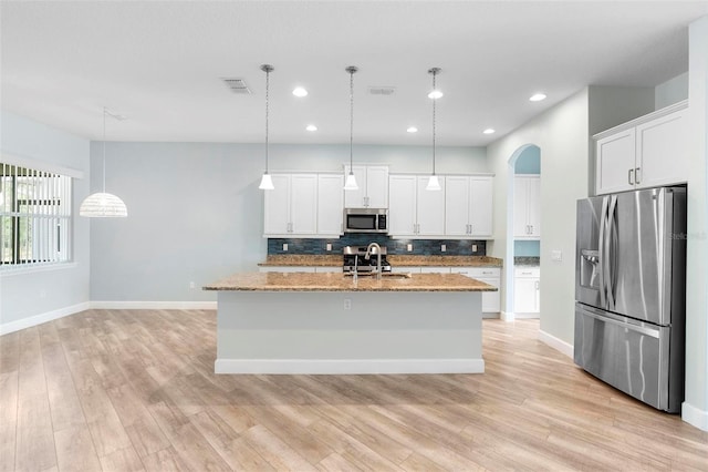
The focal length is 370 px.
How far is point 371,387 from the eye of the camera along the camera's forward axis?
131 inches

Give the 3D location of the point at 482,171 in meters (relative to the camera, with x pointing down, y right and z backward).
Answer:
(-1.17, 2.32, -6.66)

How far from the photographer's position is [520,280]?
6.06 meters

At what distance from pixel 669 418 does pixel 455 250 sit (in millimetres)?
4020

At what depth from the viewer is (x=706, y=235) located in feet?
8.66

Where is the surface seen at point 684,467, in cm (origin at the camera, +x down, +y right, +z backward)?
(138, 198, -222)

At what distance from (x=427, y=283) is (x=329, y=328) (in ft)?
3.50

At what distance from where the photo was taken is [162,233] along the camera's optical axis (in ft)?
21.4

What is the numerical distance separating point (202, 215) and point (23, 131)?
103 inches

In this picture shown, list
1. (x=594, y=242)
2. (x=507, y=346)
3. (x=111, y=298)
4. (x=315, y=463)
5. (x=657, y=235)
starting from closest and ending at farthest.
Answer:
(x=315, y=463)
(x=657, y=235)
(x=594, y=242)
(x=507, y=346)
(x=111, y=298)

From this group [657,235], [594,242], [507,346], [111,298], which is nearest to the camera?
[657,235]

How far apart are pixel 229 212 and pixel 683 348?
6.13 m

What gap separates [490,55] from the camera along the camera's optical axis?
3270 millimetres

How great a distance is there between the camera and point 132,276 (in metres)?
6.51

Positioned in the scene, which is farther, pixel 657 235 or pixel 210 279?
pixel 210 279

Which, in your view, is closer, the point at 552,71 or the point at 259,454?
the point at 259,454

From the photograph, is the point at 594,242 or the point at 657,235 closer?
the point at 657,235

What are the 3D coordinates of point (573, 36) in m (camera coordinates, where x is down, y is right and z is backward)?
(-1.58, 1.74, -2.93)

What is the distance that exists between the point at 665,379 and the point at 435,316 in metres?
1.81

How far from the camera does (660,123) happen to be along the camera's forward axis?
3.05 metres

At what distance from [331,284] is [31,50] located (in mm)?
3310

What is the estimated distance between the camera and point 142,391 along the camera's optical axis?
3.19m

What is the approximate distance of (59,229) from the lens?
19.8 feet
